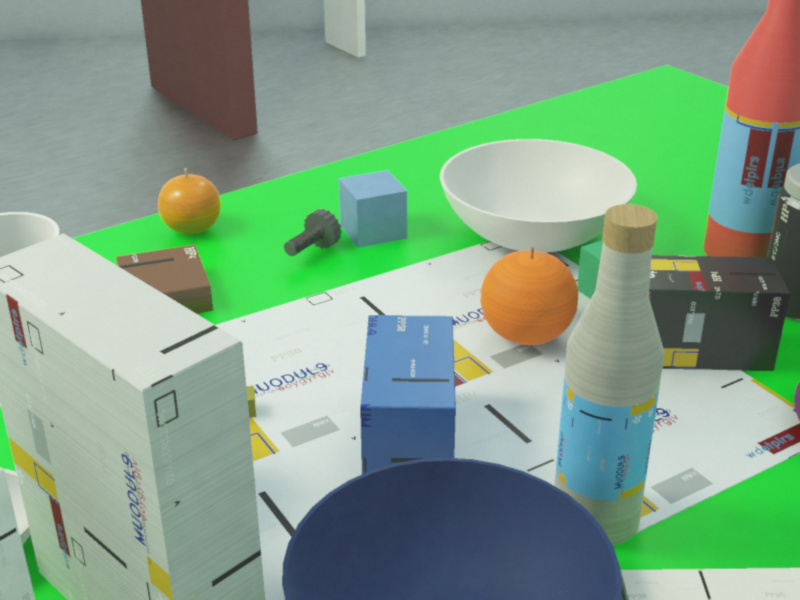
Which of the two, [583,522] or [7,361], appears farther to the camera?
[583,522]

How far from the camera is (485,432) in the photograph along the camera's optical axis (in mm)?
848

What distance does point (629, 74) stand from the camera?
3527mm

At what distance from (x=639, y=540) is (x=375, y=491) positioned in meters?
0.18

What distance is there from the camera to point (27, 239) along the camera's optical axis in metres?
0.92

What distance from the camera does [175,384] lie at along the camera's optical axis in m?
0.52

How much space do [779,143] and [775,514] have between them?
0.38 metres

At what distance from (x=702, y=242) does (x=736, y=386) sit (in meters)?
0.25

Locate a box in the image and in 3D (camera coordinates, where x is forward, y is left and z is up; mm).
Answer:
(718, 311), at (889, -254, -9)

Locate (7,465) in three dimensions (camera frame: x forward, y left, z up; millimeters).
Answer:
(816, 288, -121)

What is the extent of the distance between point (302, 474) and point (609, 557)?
0.816 feet

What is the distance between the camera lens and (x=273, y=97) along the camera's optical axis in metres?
3.36

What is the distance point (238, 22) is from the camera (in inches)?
115.27

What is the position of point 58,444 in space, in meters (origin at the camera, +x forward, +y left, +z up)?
(0.609, 0.187, -0.079)

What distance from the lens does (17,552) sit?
57.8 cm

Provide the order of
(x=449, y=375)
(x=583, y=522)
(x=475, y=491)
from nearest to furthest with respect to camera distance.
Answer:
(x=583, y=522) → (x=475, y=491) → (x=449, y=375)

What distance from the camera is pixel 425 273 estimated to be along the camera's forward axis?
1.06 metres

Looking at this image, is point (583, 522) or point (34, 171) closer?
point (583, 522)
